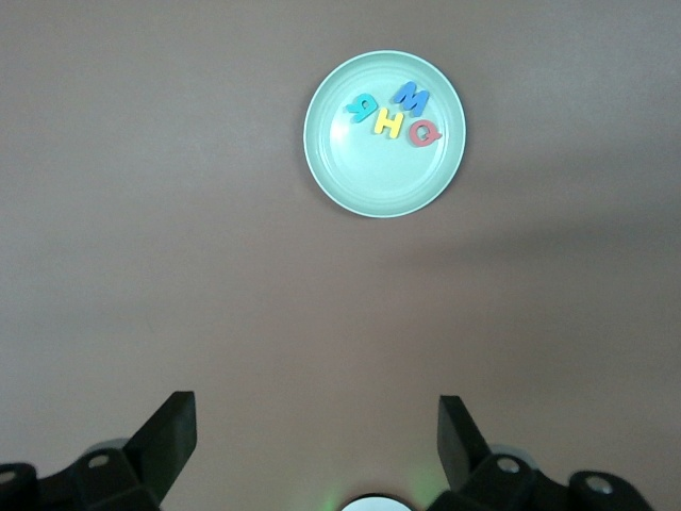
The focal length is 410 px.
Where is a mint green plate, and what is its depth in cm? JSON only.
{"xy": [381, 176], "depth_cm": 54.1}
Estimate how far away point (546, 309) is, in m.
0.581
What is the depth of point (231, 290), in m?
0.597
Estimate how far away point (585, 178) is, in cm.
53.4
